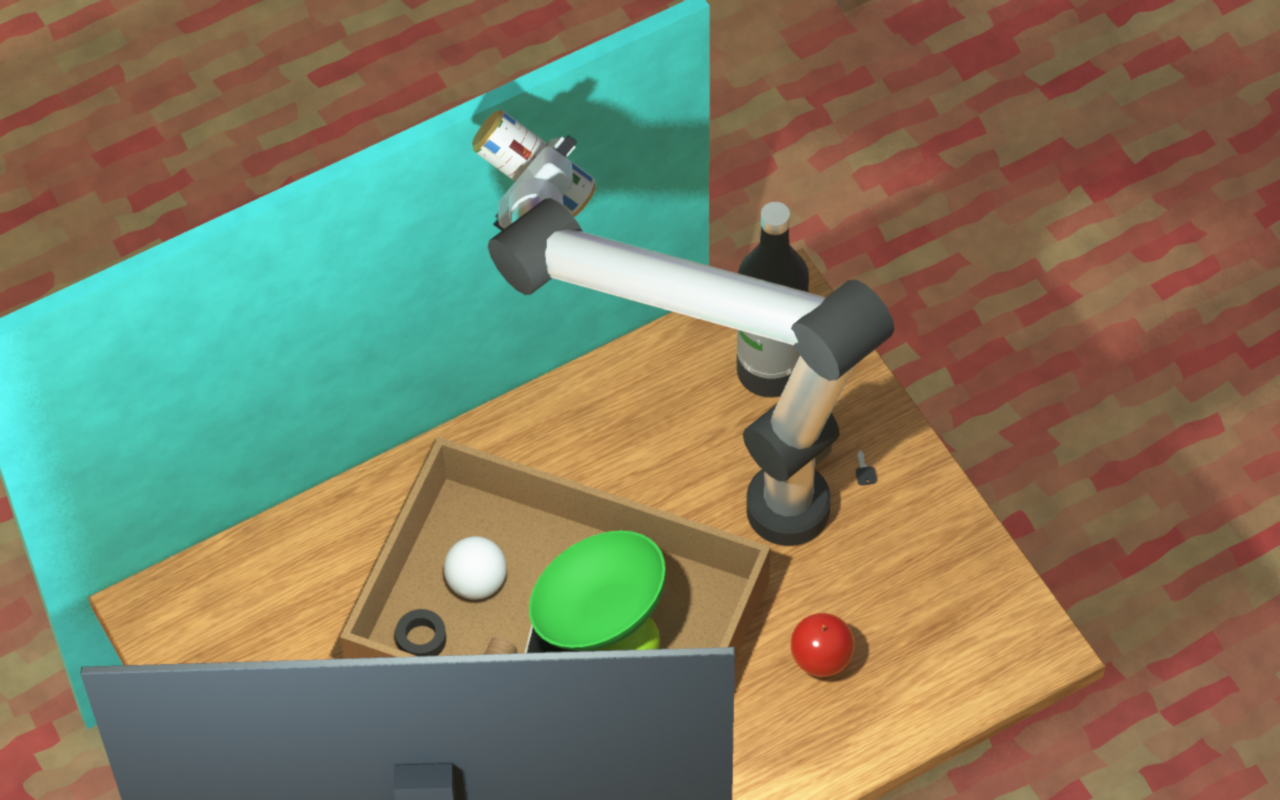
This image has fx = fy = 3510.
**Report the depth value at the ball at (475, 568). Report lengths in m. Just the number.**
3.70

**Report the depth value at the surface at (562, 355). Report lengths in m. Just the number.**
4.36

**Report the depth value at the key at (865, 472). Report lengths in m. Just the number.**
3.82

**Report the depth value at the bowl at (598, 591). Report lengths in m. Just the number.**
3.69

**Report the depth value at the surface at (995, 610). Report lengths in m. Just the number.**
3.74

**Report the depth value at the surface at (886, 757). Report lengths in m. Just the number.**
3.65

**Let me know the depth of the surface at (828, 373). Report lengths in m. Just the number.**
3.40

**From where this photo was taken, how far away is the surface at (470, 516) in m? Just the number.**
3.80

